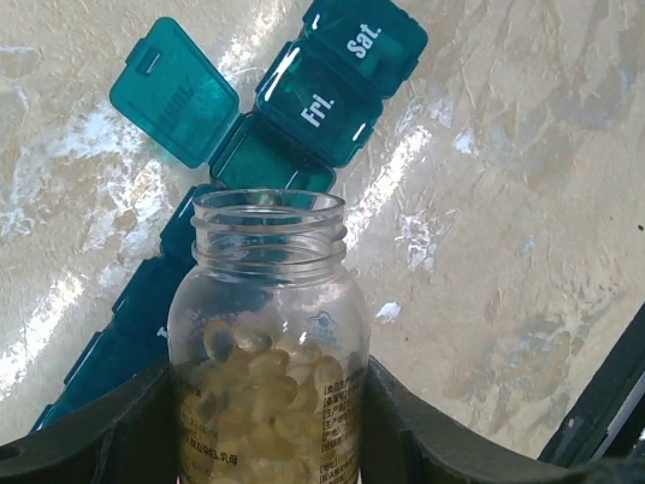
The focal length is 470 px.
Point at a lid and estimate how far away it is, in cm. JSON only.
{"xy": [171, 92], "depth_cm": 13.1}
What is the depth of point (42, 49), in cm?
15.8
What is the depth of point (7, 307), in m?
0.167
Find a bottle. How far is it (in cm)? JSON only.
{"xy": [270, 330], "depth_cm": 10.4}
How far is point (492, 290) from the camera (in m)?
0.206
